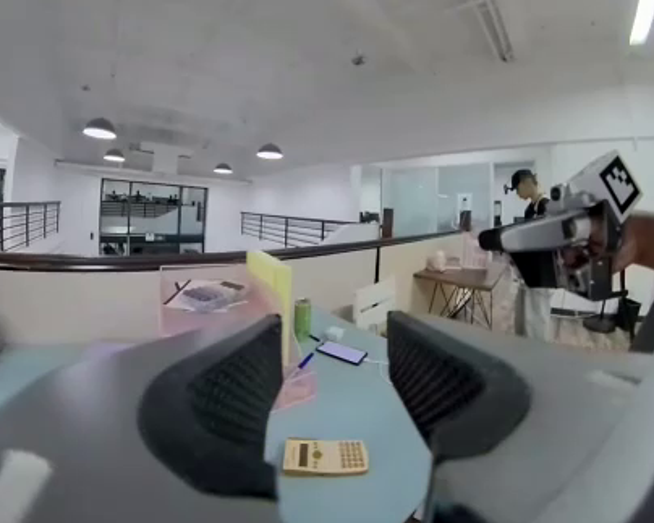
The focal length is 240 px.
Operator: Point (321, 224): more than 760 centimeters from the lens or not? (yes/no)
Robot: no
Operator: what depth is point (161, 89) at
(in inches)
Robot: approx. 136.6 inches
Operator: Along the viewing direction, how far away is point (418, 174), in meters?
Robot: approx. 5.291 meters
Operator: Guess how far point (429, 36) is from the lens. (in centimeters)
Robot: approx. 221.8 centimeters
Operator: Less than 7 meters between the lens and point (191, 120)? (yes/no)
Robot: yes
